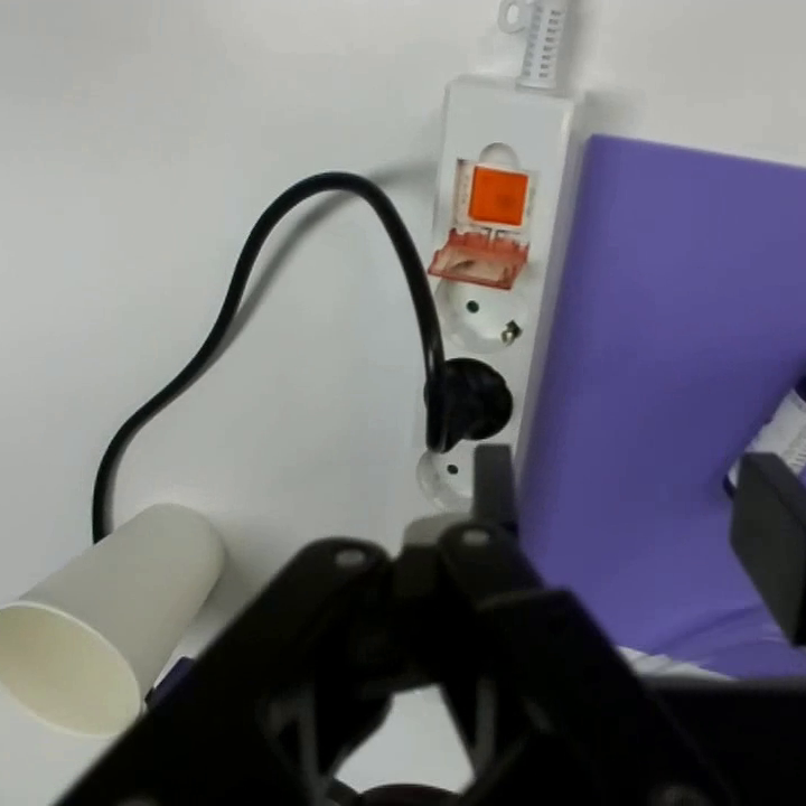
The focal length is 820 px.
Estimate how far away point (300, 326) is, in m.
0.406
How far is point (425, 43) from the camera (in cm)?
33.3
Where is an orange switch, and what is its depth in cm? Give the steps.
Position in the image: (498, 186)
Edge pixels: (470, 193), (525, 200)
Span in pixels = √((525 − 470)² + (200 − 193)²) = 55 px
True span ≈ 2.1 cm
Depth = focal length × true span / span in pixels = 820 × 2.1 / 55 = 31.3 cm
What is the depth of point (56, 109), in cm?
38.4
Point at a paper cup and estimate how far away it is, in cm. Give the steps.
Position in the image: (65, 645)
Edge pixels: (74, 558), (156, 678)
Span in pixels = √((156 − 74)² + (678 − 558)²) = 145 px
True span ≈ 7.4 cm
Depth = focal length × true span / span in pixels = 820 × 7.4 / 145 = 41.8 cm
